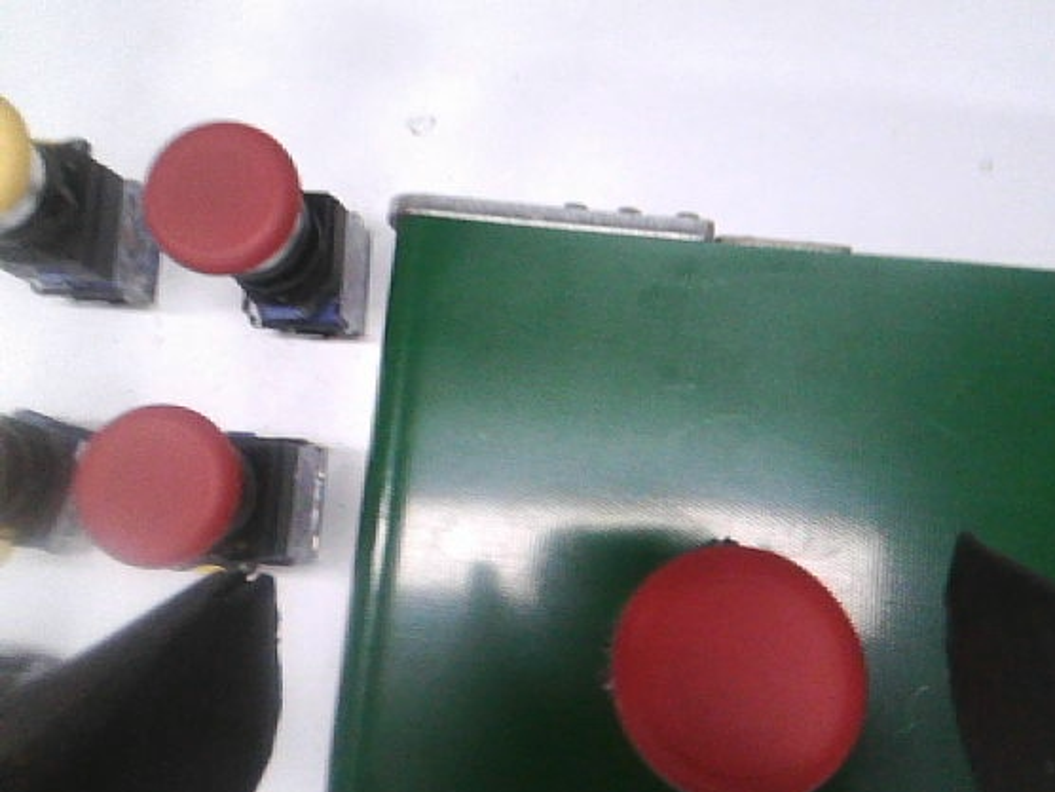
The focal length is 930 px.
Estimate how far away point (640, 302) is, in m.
0.22
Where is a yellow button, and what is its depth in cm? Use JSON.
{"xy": [10, 162], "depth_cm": 22.9}
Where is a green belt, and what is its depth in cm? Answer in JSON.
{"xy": [761, 382], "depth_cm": 22.0}
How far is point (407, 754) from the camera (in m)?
0.21
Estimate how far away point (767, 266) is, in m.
0.22
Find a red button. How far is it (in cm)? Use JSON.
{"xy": [740, 673], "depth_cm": 13.0}
